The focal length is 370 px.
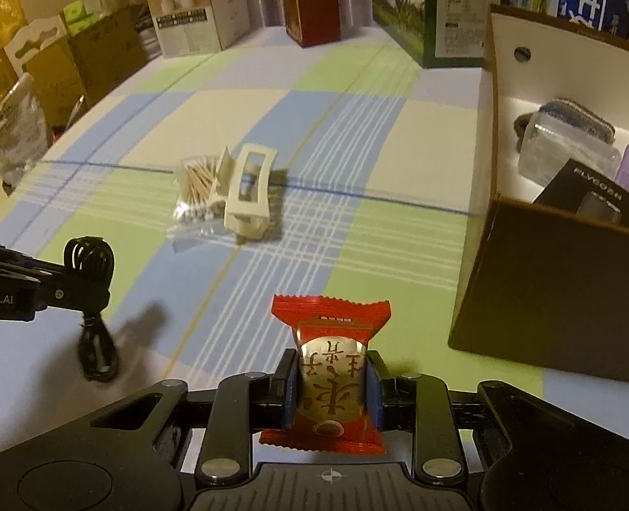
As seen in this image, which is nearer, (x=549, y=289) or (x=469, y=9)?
(x=549, y=289)

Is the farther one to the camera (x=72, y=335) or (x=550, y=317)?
(x=72, y=335)

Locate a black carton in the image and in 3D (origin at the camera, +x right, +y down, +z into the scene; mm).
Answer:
[594,197], at (195, -42, 209)

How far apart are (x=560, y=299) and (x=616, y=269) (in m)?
0.03

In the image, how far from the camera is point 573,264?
12.4 cm

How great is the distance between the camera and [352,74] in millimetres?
457

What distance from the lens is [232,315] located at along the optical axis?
0.800ft

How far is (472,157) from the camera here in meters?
0.32

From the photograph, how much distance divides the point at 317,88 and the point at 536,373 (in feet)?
1.30

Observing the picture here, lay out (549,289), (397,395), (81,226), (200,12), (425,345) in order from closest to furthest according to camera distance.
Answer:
(397,395) → (549,289) → (425,345) → (81,226) → (200,12)

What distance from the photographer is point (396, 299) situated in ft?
0.78

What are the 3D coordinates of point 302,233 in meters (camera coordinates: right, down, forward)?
(-0.009, -0.016, 0.284)

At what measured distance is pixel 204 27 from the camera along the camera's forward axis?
0.55 m

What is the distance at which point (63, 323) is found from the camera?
0.25 meters

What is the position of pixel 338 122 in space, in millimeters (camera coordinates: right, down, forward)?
(25, -139, 380)

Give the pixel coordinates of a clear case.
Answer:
(564,152)

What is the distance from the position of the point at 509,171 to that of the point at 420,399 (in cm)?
28.2

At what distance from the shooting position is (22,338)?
9.72 inches

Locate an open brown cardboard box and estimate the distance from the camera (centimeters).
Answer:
[584,283], 12.9 centimeters

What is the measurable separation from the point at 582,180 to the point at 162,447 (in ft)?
0.95
